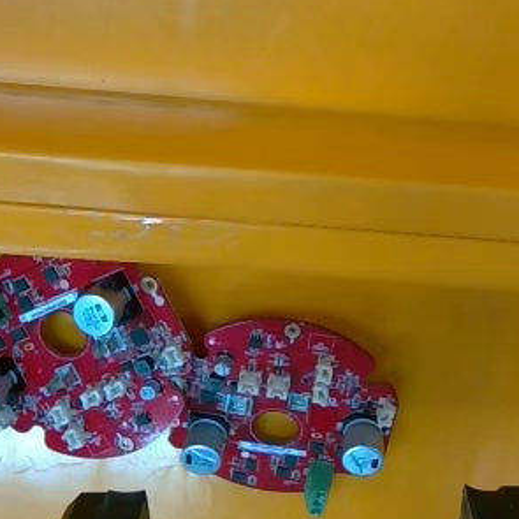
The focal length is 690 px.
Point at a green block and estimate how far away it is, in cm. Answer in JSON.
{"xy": [319, 477], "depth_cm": 28.3}
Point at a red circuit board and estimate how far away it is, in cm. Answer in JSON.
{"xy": [291, 368], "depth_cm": 26.5}
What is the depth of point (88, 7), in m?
0.236
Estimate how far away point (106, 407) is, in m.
0.270
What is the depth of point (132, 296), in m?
0.253
